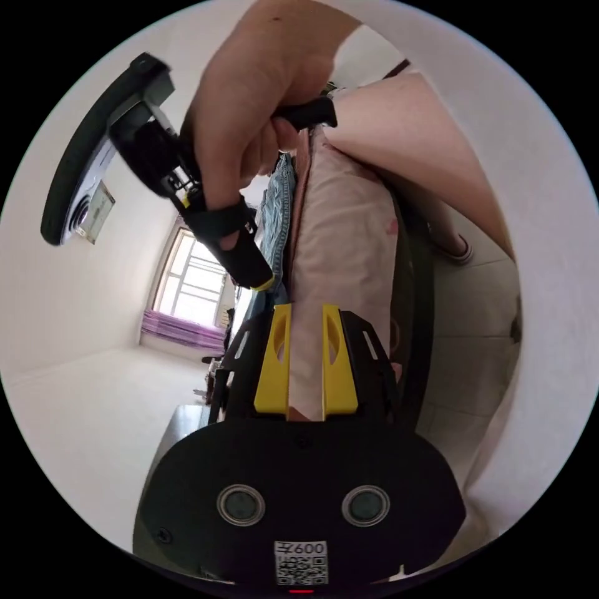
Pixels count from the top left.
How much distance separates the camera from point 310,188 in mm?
Roughly 455 mm.

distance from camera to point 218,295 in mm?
Roughly 5594 mm.

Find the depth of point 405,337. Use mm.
Roughly 402 mm.

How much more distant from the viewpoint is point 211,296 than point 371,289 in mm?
Roughly 5139 mm.

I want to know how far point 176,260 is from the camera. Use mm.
Roughly 5086 mm.

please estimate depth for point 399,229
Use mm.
Roughly 405 mm.

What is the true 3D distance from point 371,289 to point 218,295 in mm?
Roughly 6040 mm.

